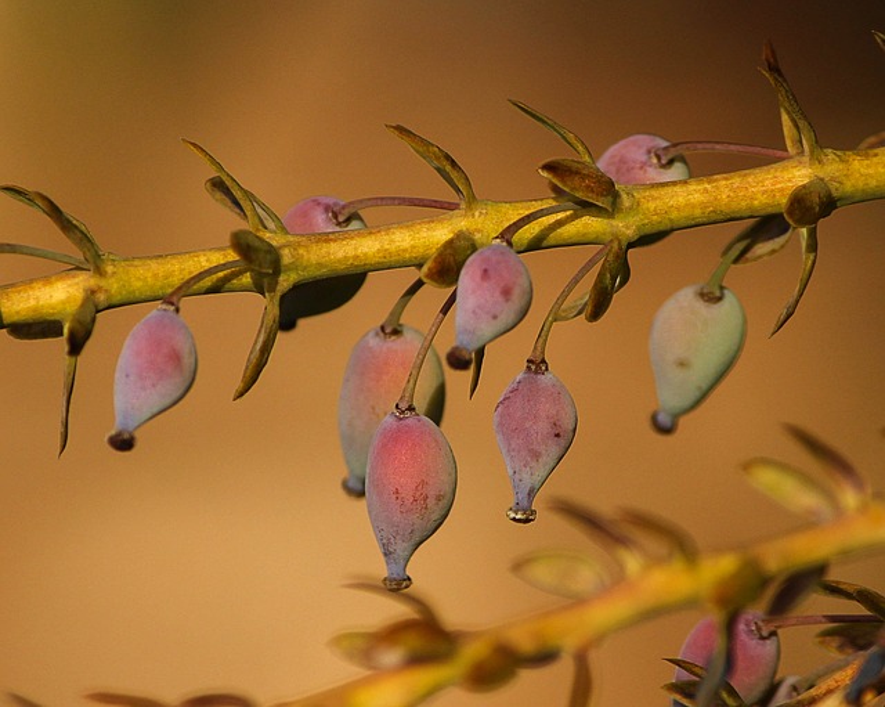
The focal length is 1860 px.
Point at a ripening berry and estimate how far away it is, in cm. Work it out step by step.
Location: (407, 489)
Opposite edges: (397, 590), (415, 412)
Apparent size = sqrt((415 - 397)^2 + (590 - 412)^2) = 179 px
Actual size: about 1.0 cm
Depth = focal length * actual size / apparent size = 1860 * 1.0 / 179 = 10.4 cm
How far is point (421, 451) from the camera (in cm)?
10.5
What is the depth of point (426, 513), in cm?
10.5
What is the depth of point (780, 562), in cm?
7.4
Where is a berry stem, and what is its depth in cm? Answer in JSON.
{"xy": [715, 147], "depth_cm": 11.8}
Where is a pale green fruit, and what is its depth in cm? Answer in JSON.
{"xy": [693, 349], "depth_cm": 11.7}
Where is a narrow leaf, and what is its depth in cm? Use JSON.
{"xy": [790, 109], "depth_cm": 10.9}
